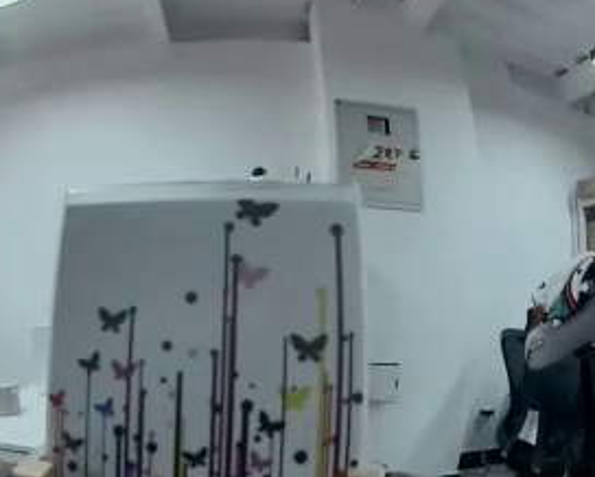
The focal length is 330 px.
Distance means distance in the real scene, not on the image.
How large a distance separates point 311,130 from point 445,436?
6.506 feet

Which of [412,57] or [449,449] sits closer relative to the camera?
[449,449]

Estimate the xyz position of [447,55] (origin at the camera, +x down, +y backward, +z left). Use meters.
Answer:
(-1.203, -2.170, -1.013)

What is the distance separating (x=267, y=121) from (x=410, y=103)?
2.743ft

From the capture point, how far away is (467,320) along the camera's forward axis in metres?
1.917

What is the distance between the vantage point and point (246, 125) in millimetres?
1978

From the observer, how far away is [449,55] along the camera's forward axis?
2175mm

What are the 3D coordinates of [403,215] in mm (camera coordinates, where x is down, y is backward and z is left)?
(-133, -1896, -578)

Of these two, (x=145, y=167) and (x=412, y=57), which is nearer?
(x=145, y=167)

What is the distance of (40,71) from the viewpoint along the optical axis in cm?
180.7

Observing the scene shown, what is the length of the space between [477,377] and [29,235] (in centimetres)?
289.2

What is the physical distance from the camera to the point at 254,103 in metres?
2.015

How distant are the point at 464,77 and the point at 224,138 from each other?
1607 mm

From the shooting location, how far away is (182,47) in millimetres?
2015

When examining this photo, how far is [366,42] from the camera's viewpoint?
80.31 inches

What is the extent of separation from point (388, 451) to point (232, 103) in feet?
7.314

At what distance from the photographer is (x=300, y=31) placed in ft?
7.441

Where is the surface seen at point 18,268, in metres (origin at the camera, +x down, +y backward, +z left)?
(0.099, -1.555, 1.674)

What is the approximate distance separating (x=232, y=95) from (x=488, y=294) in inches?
75.53

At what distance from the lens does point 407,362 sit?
179.2 centimetres
